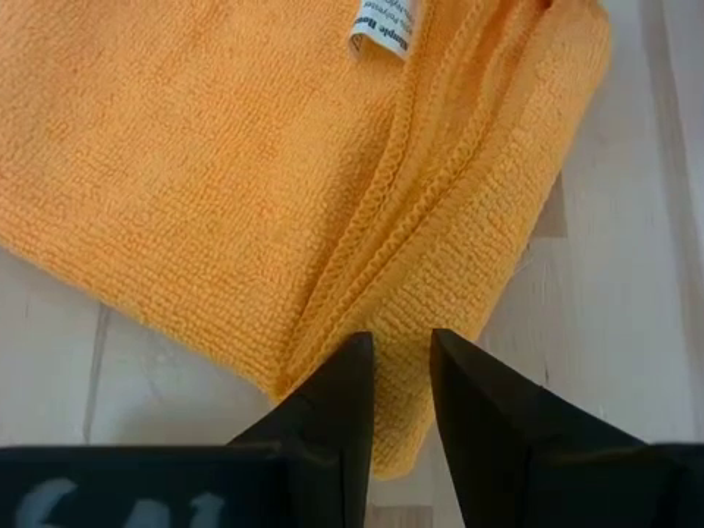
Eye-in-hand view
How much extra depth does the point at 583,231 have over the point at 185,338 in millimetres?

23 millimetres

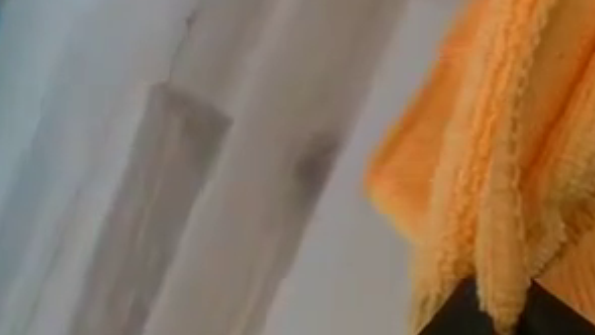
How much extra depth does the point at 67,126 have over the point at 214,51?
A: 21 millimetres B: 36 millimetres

B

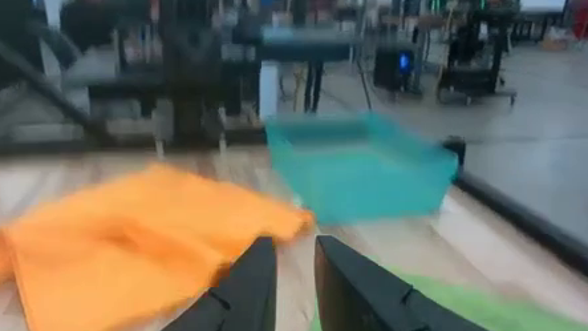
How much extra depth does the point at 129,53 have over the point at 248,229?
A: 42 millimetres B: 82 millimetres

B

